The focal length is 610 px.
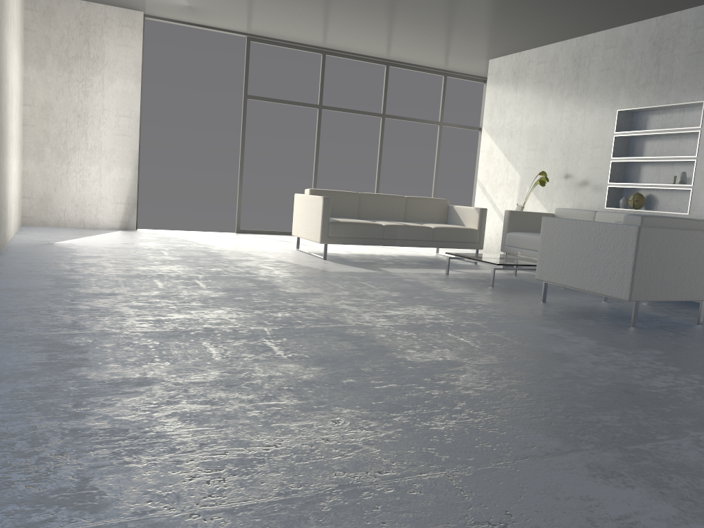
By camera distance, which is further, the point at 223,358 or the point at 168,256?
the point at 168,256

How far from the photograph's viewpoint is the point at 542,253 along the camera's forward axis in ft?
13.7

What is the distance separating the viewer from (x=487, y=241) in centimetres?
793

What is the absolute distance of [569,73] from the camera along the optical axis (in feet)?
22.0

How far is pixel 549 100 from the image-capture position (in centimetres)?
696

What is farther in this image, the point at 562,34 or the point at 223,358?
the point at 562,34

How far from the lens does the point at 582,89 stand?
6.52 meters

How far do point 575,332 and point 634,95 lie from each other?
3637 millimetres

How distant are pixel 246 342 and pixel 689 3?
5032mm

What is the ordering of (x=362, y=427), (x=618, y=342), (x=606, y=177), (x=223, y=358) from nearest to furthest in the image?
(x=362, y=427)
(x=223, y=358)
(x=618, y=342)
(x=606, y=177)

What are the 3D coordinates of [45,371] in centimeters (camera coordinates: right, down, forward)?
(-101, 35, 200)

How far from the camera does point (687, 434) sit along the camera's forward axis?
189cm

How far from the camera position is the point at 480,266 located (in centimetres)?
625

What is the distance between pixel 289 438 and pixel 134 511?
1.60 ft

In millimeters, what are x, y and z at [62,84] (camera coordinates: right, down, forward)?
(-3190, -1979, 6712)

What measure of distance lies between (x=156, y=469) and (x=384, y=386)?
93 cm

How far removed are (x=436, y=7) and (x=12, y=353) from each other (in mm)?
5144

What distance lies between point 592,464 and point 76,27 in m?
7.00

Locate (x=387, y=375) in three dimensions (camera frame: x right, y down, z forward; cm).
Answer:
(13, 41, 226)

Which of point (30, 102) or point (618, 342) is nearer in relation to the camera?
point (618, 342)

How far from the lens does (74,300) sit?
3.12 meters

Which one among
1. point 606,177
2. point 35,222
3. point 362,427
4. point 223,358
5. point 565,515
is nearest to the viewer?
point 565,515

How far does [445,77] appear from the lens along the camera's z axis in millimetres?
8906
